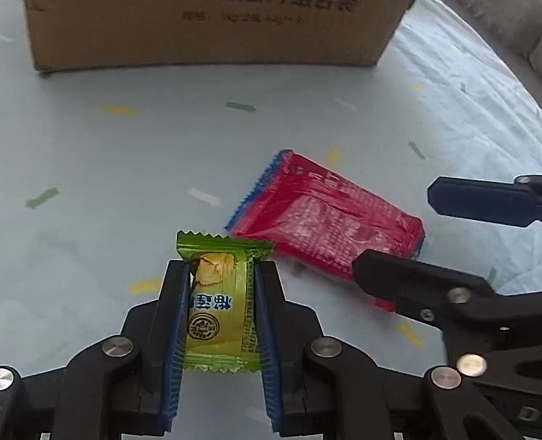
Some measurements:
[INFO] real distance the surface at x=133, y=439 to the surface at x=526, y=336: 125 mm
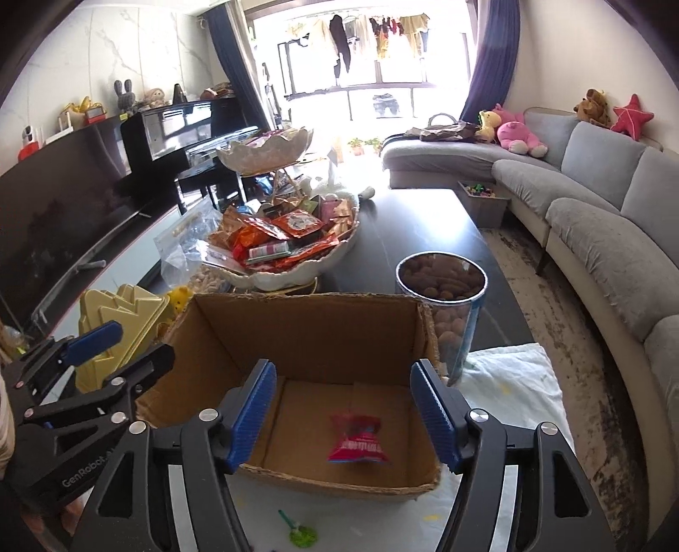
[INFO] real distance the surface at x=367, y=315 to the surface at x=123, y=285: 364 mm
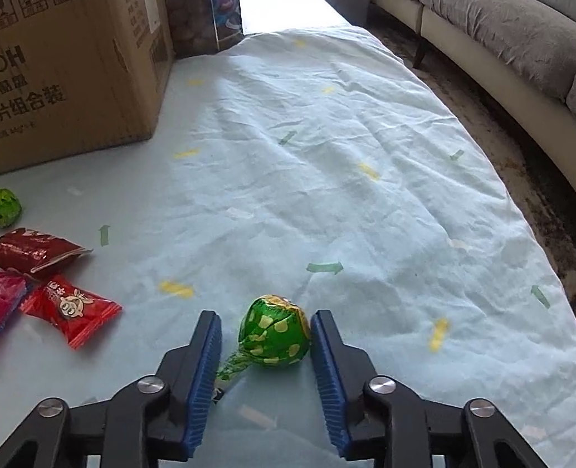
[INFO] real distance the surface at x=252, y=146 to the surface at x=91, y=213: 102 mm
